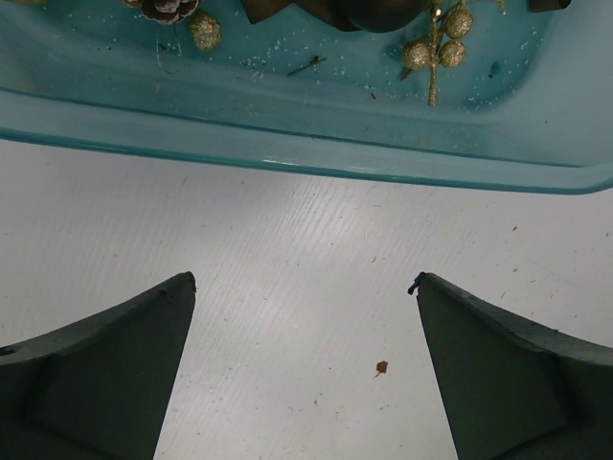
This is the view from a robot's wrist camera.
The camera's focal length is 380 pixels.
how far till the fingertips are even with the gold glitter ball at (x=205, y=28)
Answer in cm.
10
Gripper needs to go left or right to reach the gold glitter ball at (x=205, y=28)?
left
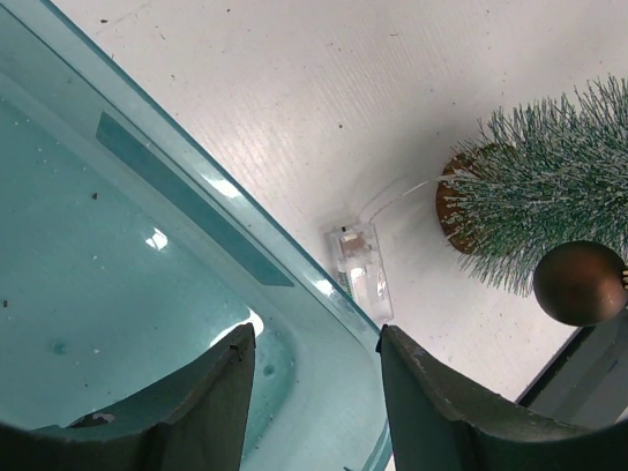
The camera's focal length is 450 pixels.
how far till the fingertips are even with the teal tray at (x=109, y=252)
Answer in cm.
10
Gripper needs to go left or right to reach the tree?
right
